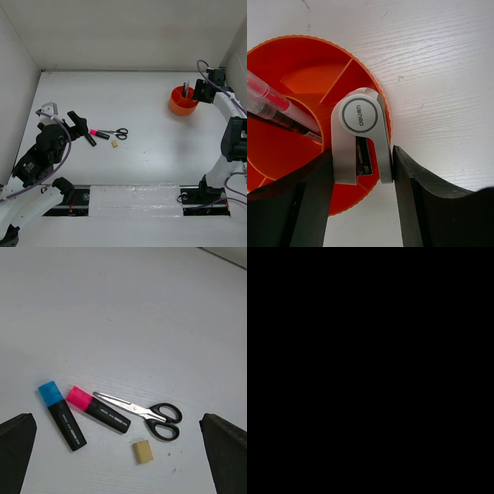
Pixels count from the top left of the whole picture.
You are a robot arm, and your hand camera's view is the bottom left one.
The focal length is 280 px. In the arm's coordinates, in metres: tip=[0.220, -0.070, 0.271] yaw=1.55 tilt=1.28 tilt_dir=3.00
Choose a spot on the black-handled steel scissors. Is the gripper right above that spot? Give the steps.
Black-handled steel scissors: pixel (145, 415)
Where the gripper would land: (52, 466)
Error right in the picture ≈ 0.140 m
Error up in the picture ≈ 0.083 m
Picture right, in the arm's axes = (cos(yaw), sin(yaw)) = (cos(1.55), sin(1.55)) = (0.021, 1.000)
Picture up, in the arm's axes = (-sin(yaw), cos(yaw)) = (-1.000, 0.021)
Move = error right × picture right + error up × picture up = 0.140 × (0.021, 1.000) + 0.083 × (-1.000, 0.021) = (-0.080, 0.142) m
Goal = tip + move = (0.220, -0.070) + (-0.080, 0.142) = (0.140, 0.072) m
Distance to move = √((-0.080)² + 0.142²) = 0.163 m
Lined up (within 0.02 m)? 0.163 ≥ 0.02, so no
